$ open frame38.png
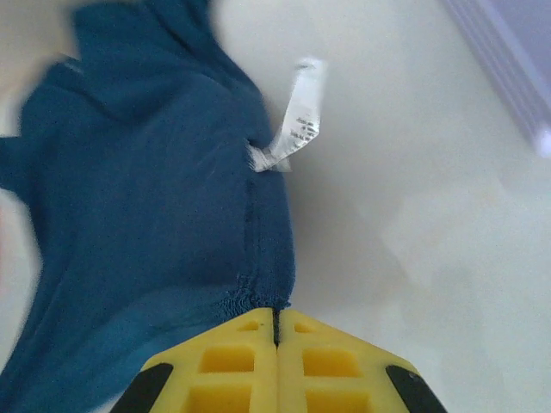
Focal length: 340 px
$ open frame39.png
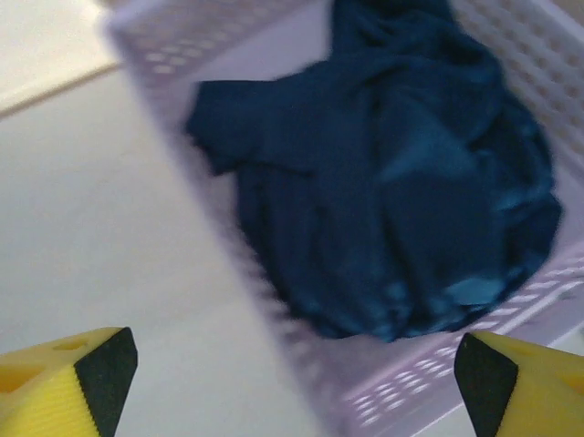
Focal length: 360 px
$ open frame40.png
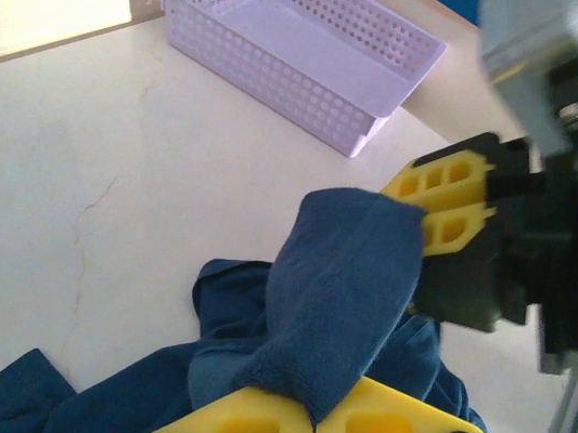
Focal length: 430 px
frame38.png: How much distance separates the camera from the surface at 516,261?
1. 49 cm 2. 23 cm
2. 23 cm
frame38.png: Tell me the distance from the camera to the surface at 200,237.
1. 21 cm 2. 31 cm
2. 31 cm
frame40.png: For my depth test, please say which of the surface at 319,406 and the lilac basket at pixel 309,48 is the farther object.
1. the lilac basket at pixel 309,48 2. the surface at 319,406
1. the lilac basket at pixel 309,48
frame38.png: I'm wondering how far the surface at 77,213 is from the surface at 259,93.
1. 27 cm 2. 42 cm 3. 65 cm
1. 27 cm
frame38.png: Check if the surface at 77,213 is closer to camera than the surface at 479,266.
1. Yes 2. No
2. No
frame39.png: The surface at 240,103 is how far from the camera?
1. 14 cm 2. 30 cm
2. 30 cm
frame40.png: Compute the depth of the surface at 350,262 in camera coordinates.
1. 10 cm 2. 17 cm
1. 10 cm
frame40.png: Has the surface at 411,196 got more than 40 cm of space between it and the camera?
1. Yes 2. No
2. No
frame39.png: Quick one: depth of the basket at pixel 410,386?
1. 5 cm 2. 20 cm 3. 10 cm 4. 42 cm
2. 20 cm
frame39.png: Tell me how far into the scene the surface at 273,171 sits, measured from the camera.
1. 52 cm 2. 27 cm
2. 27 cm
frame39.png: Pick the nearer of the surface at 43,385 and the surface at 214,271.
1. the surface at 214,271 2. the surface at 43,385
2. the surface at 43,385
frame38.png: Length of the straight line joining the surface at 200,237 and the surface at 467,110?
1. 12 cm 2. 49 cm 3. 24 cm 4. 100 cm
3. 24 cm
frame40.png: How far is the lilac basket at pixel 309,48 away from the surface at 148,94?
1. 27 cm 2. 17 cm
1. 27 cm
